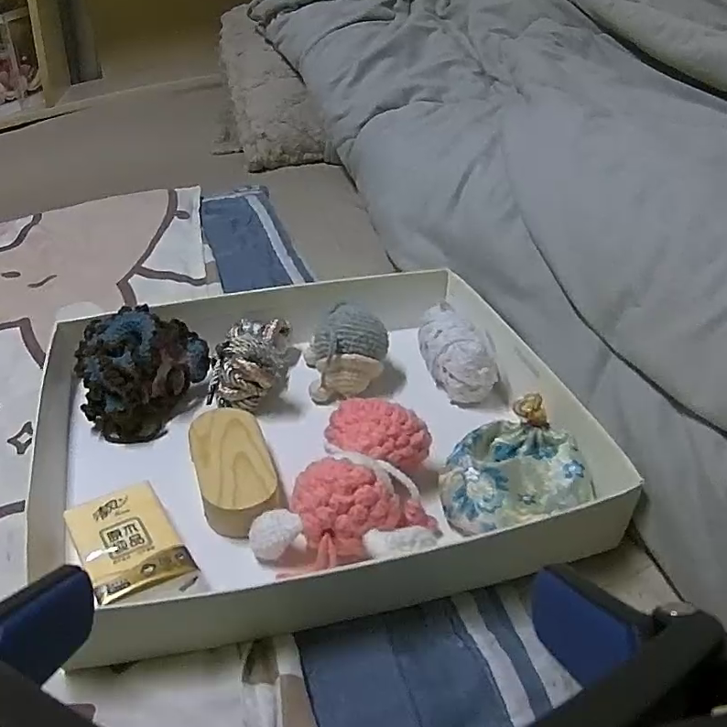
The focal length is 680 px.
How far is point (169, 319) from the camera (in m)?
0.50
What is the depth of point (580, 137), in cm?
48.9
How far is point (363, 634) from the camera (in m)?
0.32
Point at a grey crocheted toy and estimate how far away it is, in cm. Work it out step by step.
Position in the image: (347, 347)
Edges: (315, 401), (373, 314)
Size in the image = √((373 - 315)² + (401 - 314)²) = 105 px
Real size ≈ 7.1 cm
Depth = focal length × real size / size in the image = 680 × 7.1 / 105 = 46.0 cm
